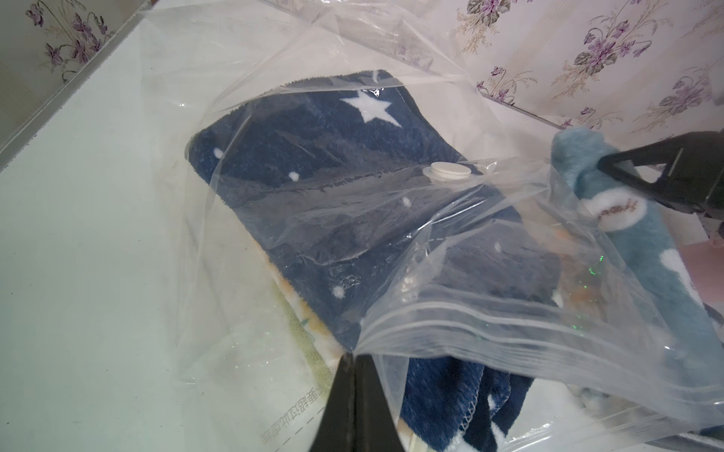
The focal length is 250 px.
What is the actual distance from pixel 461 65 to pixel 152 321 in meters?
0.606

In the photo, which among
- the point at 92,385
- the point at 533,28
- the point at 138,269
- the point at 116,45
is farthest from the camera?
the point at 533,28

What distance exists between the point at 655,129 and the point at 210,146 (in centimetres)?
86.0

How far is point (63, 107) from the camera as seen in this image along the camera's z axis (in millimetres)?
273

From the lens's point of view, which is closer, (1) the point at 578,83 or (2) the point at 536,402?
(2) the point at 536,402

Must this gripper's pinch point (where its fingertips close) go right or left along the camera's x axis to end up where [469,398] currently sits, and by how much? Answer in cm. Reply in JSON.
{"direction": "right", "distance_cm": 8.1}

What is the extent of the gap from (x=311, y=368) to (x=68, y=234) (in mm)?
250

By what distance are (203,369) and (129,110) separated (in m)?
0.284

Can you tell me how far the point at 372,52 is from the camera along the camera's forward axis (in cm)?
45.5

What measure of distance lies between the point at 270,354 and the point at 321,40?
1.470ft

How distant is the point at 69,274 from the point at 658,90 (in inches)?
36.40

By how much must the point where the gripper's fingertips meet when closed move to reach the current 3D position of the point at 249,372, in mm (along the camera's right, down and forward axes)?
(-98, 75, 131)

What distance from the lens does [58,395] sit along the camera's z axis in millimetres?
190

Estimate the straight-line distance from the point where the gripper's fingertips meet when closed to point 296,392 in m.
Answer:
0.175

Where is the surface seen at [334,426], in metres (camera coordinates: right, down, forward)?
(-0.006, 0.048, 0.063)

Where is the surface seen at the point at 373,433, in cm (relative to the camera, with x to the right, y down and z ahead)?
(0.4, 4.8, 6.1)

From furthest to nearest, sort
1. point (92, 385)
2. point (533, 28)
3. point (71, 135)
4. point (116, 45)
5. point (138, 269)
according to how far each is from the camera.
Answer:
1. point (533, 28)
2. point (116, 45)
3. point (71, 135)
4. point (138, 269)
5. point (92, 385)

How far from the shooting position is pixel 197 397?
0.211 meters

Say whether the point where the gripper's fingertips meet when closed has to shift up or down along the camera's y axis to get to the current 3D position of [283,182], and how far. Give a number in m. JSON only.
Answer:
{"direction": "up", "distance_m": 0.085}

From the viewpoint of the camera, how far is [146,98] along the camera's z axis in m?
0.303

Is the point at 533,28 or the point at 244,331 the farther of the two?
the point at 533,28

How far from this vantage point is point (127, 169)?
0.871 feet

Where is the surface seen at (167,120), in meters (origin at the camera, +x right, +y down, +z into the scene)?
(-0.225, -0.113, 0.299)

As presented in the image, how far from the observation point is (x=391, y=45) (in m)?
0.466

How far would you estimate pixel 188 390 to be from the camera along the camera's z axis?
0.693 feet

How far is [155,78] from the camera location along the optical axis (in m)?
0.317
